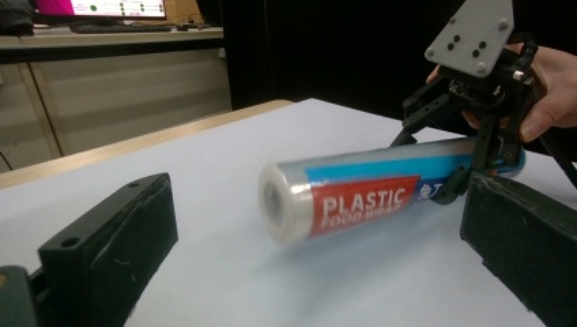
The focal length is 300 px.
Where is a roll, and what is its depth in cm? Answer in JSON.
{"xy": [327, 194], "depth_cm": 20.5}
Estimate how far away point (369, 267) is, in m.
0.249
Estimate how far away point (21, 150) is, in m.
1.227
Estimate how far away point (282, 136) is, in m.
0.494
